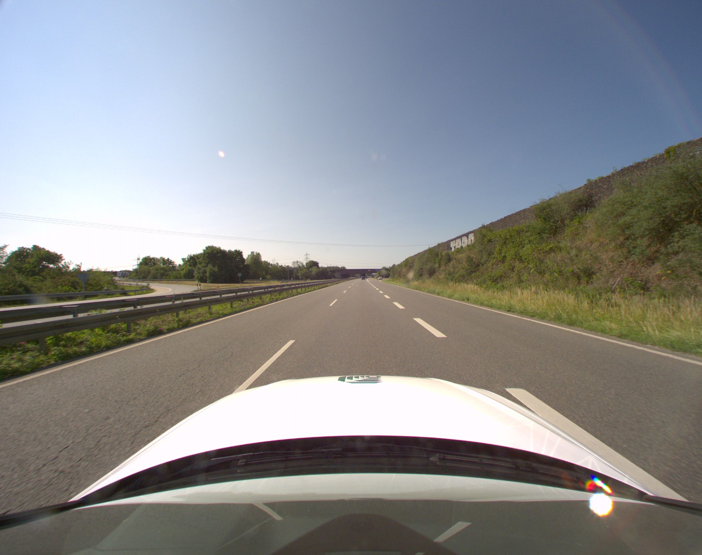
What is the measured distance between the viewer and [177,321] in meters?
8.97

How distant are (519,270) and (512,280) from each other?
0.87 meters

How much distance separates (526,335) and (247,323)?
807 centimetres

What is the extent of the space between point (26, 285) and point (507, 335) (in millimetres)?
36286

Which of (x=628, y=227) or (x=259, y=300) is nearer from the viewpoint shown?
(x=628, y=227)

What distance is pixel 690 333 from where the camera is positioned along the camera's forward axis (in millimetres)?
5437

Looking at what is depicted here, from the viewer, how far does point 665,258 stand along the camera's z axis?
9393mm

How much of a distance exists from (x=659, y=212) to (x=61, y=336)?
18185 millimetres

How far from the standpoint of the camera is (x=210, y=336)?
22.2ft

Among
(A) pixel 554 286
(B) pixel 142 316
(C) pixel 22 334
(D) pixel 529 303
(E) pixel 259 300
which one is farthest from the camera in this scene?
(E) pixel 259 300

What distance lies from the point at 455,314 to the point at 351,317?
4.11 meters

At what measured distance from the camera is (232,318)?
10.1 m

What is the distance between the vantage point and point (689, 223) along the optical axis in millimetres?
9560

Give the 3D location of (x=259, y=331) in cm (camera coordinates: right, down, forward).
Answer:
(-276, 156, 754)

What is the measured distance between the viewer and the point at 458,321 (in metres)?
8.62

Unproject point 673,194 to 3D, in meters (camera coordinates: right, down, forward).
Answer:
(10.96, -2.77, 9.07)

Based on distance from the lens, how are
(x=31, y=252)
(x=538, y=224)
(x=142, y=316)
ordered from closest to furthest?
(x=142, y=316), (x=538, y=224), (x=31, y=252)

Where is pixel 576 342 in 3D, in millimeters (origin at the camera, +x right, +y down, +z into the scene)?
(4852, 1456, 5785)

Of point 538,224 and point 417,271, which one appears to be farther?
point 417,271

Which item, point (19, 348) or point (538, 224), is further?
point (538, 224)

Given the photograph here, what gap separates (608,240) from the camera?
13002 mm

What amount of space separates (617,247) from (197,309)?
65.0ft

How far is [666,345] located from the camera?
5.40 metres
